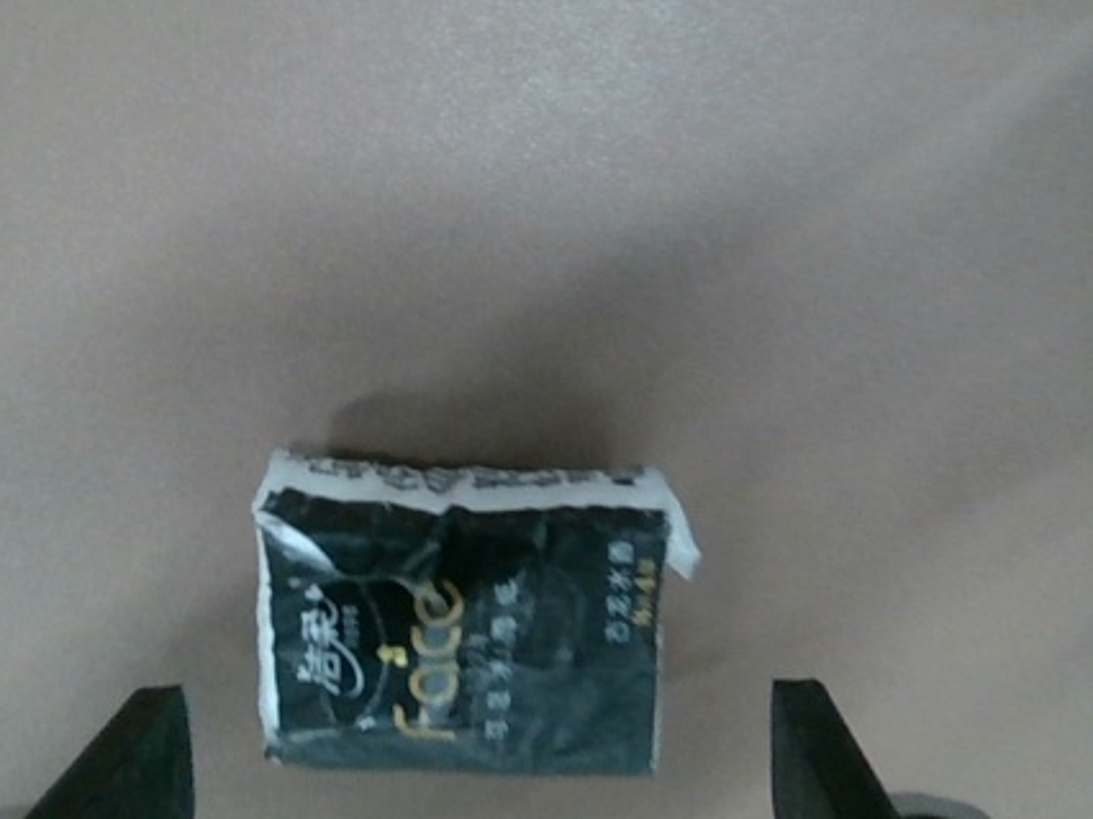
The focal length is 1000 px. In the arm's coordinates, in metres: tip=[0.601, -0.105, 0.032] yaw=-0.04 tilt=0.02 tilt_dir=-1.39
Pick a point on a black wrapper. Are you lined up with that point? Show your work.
Black wrapper: pixel (463, 614)
Where the gripper would land: (486, 659)
Gap right in the picture: about -0.004 m
Gap up in the picture: about 0.009 m
Picture right, in the arm's axes = (cos(yaw), sin(yaw)) = (cos(-0.04), sin(-0.04)) = (0.999, -0.040)
Picture up, in the arm's axes = (-sin(yaw), cos(yaw)) = (0.040, 0.999)
Move = gap right * picture right + gap up * picture up = -0.004 * (0.999, -0.040) + 0.009 * (0.040, 0.999) = (-0.004, 0.009) m
Goal = tip + move = (0.601, -0.105) + (-0.004, 0.009) = (0.597, -0.096) m
Length of the move = sqrt((-0.004)^2 + 0.009^2) = 0.010 m
Lined up (within 0.02 m)? 0.010 < 0.02, so yes
